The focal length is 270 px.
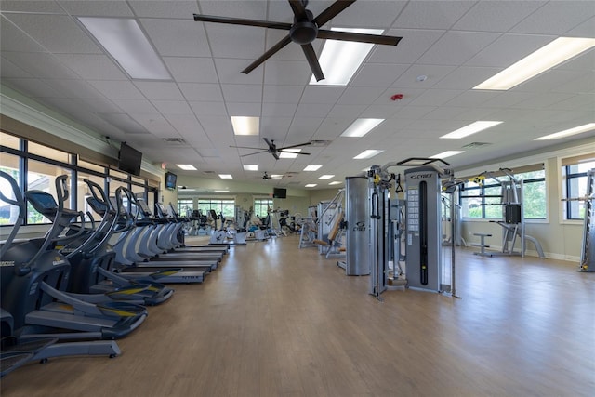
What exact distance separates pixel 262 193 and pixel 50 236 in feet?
48.2

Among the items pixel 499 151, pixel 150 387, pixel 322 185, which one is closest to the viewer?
pixel 150 387

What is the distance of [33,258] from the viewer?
7.16 feet

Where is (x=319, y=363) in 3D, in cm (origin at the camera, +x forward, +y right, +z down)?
(204, 16, 123)

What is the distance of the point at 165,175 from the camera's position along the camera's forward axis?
32.0 feet

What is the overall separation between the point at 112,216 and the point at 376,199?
10.6 ft

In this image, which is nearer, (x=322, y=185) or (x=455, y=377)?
(x=455, y=377)

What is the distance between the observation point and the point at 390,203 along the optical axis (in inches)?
170

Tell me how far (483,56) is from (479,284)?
333cm

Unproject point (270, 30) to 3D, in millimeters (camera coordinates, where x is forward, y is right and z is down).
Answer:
(2668, -267, -1637)

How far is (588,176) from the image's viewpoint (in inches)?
231

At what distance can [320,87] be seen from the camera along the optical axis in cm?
388

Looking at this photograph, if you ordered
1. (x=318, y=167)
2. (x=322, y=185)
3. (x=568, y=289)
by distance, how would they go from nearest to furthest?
(x=568, y=289)
(x=318, y=167)
(x=322, y=185)

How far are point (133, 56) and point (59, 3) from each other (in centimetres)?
82

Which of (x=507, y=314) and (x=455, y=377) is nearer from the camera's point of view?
(x=455, y=377)

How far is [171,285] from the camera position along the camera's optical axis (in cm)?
428

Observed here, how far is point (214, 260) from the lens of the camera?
5.71 metres

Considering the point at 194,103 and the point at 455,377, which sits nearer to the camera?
the point at 455,377

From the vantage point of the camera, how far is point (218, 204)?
63.1 feet

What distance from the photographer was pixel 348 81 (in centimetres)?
372

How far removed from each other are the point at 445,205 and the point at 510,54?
227 cm

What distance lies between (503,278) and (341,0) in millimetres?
5198

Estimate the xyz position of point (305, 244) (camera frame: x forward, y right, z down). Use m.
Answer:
(9.38, 0.27, 1.56)
